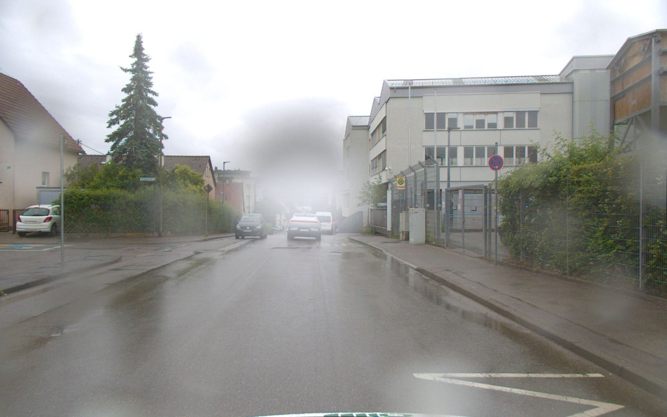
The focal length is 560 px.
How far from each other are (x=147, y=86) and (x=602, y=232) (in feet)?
94.1

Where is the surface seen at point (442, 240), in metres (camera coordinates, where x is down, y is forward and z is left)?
(1.38, 22.74, -4.18)

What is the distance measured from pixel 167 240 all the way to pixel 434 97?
3405cm

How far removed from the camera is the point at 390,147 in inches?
2206

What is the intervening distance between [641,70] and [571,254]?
4.91 meters

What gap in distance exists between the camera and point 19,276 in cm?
1193

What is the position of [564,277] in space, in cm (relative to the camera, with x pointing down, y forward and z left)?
(143, 1167, -469)

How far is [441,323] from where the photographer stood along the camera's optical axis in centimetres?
780

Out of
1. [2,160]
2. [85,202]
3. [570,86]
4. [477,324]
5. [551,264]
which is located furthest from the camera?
[570,86]

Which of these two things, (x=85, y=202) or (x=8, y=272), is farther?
(x=85, y=202)

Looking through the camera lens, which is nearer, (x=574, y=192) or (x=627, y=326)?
(x=627, y=326)

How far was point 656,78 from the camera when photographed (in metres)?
11.8

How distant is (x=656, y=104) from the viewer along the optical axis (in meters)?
11.8

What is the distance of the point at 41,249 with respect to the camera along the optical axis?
72.7ft

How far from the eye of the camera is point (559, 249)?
11.9 metres

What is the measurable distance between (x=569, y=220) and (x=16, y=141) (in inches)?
1198

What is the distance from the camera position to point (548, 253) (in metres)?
12.6

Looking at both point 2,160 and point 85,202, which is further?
point 2,160

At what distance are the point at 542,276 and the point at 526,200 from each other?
2502mm

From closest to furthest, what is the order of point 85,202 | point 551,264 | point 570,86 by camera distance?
point 551,264 → point 85,202 → point 570,86

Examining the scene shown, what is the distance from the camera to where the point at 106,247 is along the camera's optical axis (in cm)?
2367

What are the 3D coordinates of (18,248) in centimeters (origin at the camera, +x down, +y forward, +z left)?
(169, 2308, 1318)

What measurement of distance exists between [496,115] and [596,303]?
48258 mm
